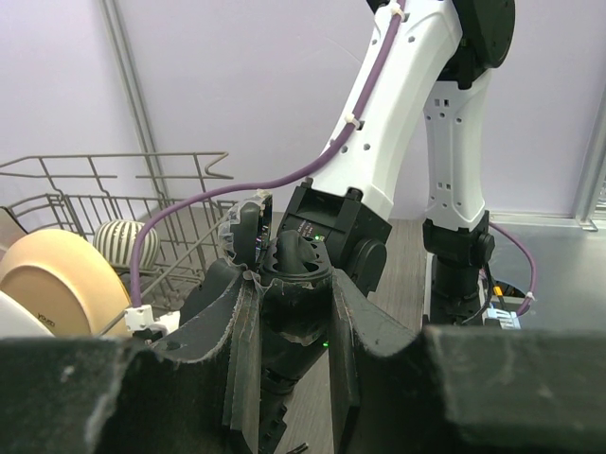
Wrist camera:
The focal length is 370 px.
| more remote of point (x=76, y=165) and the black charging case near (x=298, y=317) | point (x=76, y=165) |
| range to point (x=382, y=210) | 29 centimeters |
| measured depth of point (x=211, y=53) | 82 centimeters |
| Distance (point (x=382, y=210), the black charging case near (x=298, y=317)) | 18 centimeters |
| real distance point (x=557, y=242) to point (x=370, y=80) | 59 centimeters |
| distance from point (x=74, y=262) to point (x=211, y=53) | 62 centimeters |
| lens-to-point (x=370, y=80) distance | 29 centimeters |
